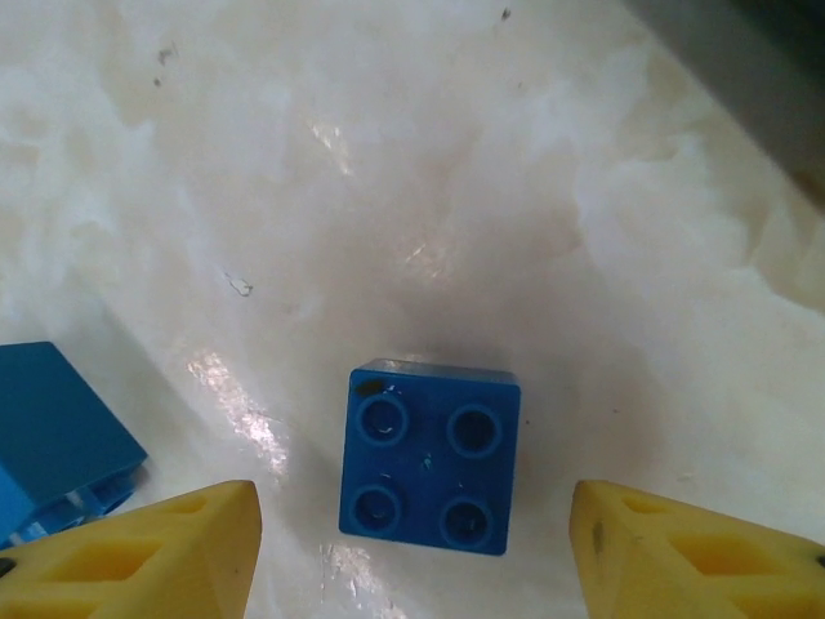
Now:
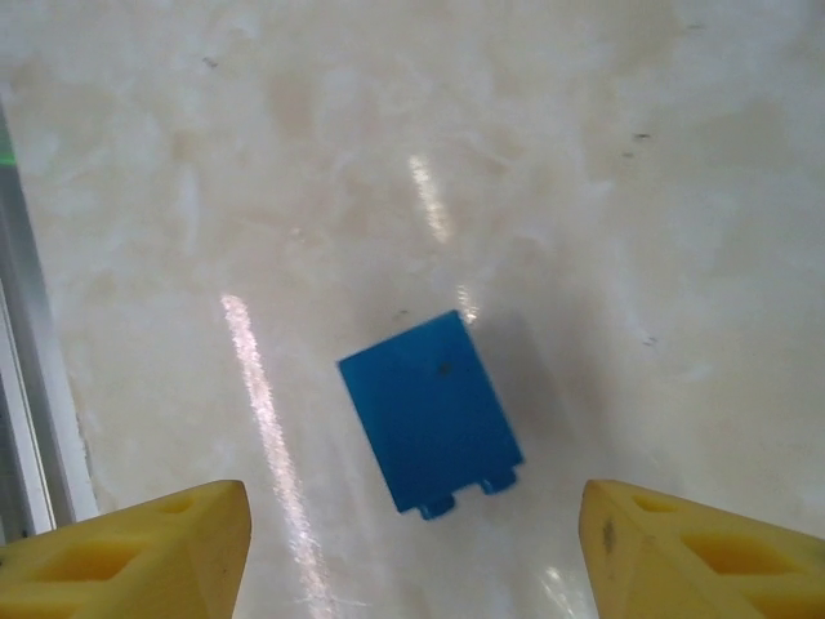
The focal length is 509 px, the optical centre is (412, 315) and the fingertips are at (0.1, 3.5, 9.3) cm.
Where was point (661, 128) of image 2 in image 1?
[181, 36]
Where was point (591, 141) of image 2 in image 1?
[114, 82]
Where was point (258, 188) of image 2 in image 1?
out of view
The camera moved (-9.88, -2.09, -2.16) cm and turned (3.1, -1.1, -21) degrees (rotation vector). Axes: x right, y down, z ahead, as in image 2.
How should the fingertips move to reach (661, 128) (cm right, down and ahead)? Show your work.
Match in image 1: (181, 36)
Lens distortion: small
Corrected for the turn = (181, 36) rotated by (-3.1, 1.1, 21) degrees = (305, 13)
Parallax in x = 305 - 661 = -356 px
Pixels from centre = 305 - 412 = -107 px
Depth = (focal length * move right - pixels from centre * move ahead) / parallax = (509 * (-9.88) - (-107) * (-2.16)) / (-356) = (-5028.92 - 231.12) / (-356) = -5260.04 / (-356) = 14.8 cm
Right of the camera = (x - centre x) * depth / focal length = (661 - 412) * 14.8 / 509 = 7.2 cm
Down from the camera = (y - centre y) * depth / focal length = (128 - 315) * 14.8 / 509 = -5.4 cm
From the fingertips = (right, down, depth) - fingertips = (7.2, -5.4, 14.8) - (0.1, 3.5, 9.3) = (7.1, -8.9, 5.5) cm
Between the fingers? no
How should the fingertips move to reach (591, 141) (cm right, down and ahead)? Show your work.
Match in image 1: (114, 82)
Lens distortion: small
Corrected for the turn = (114, 82) rotated by (-3.1, 1.1, 21) degrees = (229, 31)
Parallax in x = 229 - 591 = -362 px
Pixels from centre = 229 - 412 = -183 px
Depth = (focal length * move right - pixels from centre * move ahead) / parallax = (509 * (-9.88) - (-183) * (-2.16)) / (-362) = (-5028.92 - 395.28) / (-362) = -5424.2 / (-362) = 15.0 cm
Right of the camera = (x - centre x) * depth / focal length = (591 - 412) * 15.0 / 509 = 5.3 cm
Down from the camera = (y - centre y) * depth / focal length = (141 - 315) * 15.0 / 509 = -5.1 cm
From the fingertips = (right, down, depth) - fingertips = (5.3, -5.1, 15.0) - (0.1, 3.5, 9.3) = (5.2, -8.6, 5.7) cm
Between the fingers? no
